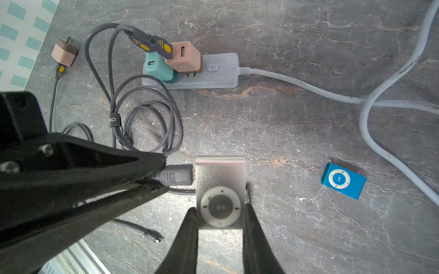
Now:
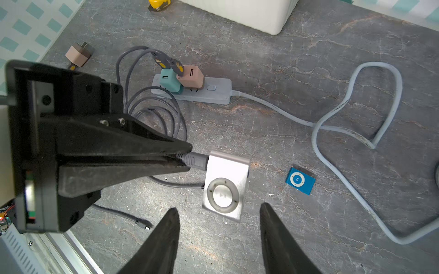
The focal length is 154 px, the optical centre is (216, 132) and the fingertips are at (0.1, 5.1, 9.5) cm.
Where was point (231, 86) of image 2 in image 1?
[238, 63]
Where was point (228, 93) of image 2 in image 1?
[234, 73]
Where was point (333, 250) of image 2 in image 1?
[397, 271]
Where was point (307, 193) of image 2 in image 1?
[354, 197]
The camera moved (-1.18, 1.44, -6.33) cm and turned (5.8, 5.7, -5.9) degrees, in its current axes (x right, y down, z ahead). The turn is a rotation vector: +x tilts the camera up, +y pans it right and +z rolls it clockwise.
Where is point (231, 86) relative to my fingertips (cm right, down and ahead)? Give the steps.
Match in image 1: (238, 63)
Lens distortion: small
Without the rotation = (238, 63) rotated by (-5.8, -5.7, 5.9) degrees = (228, 83)
Disparity in x = 228 - 231 = -3 px, too small to triangulate
Estimated depth ≈ 30.6 cm
Right of the camera ≈ 3.0 cm
Down from the camera ≈ -8.5 cm
From the fingertips = (right, down, depth) - fingertips = (3.0, -8.5, 30.6) - (0.1, 5.1, 9.5) = (2.9, -13.6, 21.1) cm
Would the fingertips close on that exact spot? no
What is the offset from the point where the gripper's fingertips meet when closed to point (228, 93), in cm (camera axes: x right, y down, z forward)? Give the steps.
Match in image 1: (234, 73)
Lens distortion: small
Without the rotation = (234, 73) rotated by (-5.8, -5.7, 5.9) degrees = (223, 92)
Disparity in x = 223 - 228 = -5 px, too small to triangulate
Estimated depth ≈ 30.0 cm
Right of the camera ≈ 2.3 cm
Down from the camera ≈ -7.1 cm
From the fingertips = (right, down, depth) - fingertips = (2.3, -7.1, 30.0) - (0.1, 5.1, 9.5) = (2.2, -12.2, 20.5) cm
Would the fingertips close on that exact spot? no
